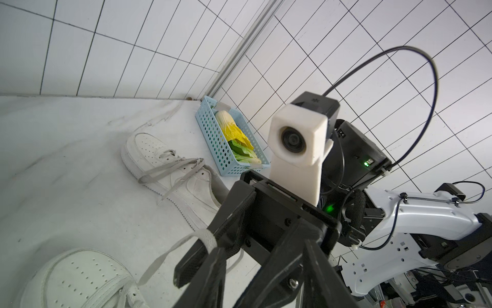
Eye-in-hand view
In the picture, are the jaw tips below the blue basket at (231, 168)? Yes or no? yes
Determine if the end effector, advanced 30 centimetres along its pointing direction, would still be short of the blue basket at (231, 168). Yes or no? yes
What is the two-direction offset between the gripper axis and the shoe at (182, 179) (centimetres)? left by 14.0 centimetres, then down by 10.2 centimetres
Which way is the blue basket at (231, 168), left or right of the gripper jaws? left
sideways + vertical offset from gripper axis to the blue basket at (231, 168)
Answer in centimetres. left by 6.8 centimetres, then down by 18.1 centimetres
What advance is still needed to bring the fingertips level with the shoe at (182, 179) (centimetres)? 21.5 centimetres
